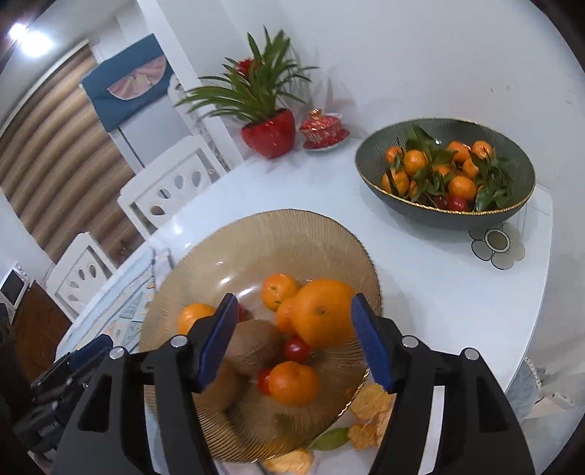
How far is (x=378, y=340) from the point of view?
77 mm

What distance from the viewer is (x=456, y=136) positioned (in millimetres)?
291

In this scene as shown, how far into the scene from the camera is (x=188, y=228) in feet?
1.685

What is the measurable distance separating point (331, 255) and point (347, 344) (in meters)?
0.093

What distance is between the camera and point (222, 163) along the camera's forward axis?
2.760 feet

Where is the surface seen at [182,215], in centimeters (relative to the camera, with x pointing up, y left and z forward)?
(7.6, 31.4, 59.1)

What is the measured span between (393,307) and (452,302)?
67 millimetres

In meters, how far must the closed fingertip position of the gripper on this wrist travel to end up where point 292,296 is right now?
0.110

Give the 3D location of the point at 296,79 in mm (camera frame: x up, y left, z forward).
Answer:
(449, -11, 508)

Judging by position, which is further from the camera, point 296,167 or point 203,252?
point 296,167

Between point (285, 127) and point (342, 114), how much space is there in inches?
5.98

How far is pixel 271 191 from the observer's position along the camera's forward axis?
0.475m

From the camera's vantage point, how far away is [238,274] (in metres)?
0.299

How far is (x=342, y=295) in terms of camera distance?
0.162 metres

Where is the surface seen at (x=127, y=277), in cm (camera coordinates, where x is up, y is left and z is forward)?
(-9.4, 43.4, 47.3)

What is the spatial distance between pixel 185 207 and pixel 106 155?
1.387 meters

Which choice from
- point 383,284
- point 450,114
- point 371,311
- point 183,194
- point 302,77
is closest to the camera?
point 371,311

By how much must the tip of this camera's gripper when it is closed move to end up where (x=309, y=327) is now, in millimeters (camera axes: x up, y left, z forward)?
(-27, -12, 28)

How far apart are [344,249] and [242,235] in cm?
14.3

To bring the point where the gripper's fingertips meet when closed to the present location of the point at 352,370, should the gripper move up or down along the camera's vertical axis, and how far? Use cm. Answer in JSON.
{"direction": "down", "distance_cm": 7.6}

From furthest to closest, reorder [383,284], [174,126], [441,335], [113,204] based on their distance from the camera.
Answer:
[113,204]
[174,126]
[383,284]
[441,335]

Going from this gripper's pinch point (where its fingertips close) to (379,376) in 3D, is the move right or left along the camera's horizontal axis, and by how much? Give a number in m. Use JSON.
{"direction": "right", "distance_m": 0.031}

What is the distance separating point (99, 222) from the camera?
4.464 feet

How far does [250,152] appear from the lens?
0.702 m

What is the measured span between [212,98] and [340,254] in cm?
52.2

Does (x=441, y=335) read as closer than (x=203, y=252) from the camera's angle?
Yes

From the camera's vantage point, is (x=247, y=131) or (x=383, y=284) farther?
(x=247, y=131)
